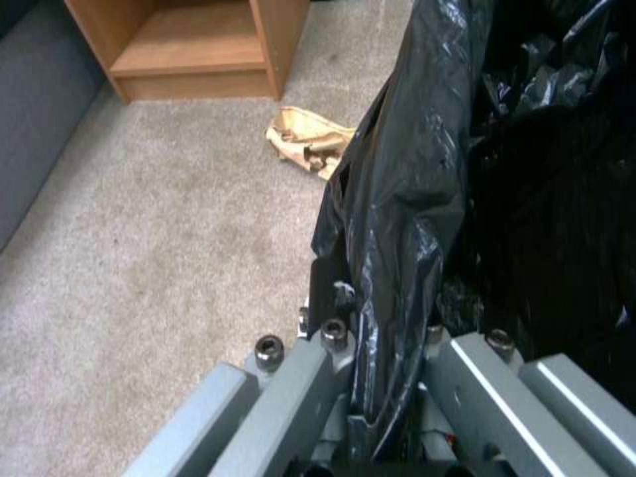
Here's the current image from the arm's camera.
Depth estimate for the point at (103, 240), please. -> 569 millimeters
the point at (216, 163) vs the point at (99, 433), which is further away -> The point at (216, 163)
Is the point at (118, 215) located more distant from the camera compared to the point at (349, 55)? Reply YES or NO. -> NO
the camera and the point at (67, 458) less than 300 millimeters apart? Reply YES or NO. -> NO
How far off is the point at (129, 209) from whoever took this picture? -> 592 millimeters
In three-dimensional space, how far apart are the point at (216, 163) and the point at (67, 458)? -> 399 millimeters
